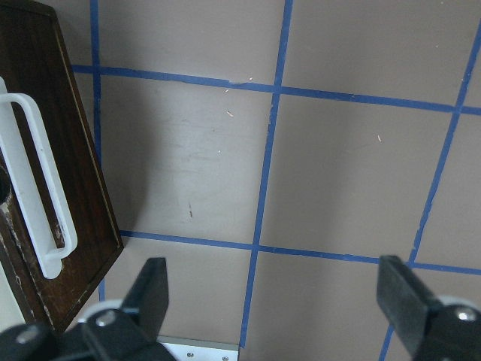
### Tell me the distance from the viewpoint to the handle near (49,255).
roughly 0.350 m

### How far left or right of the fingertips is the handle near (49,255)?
left 0.212 m

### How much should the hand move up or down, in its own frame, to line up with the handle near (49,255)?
down 0.076 m

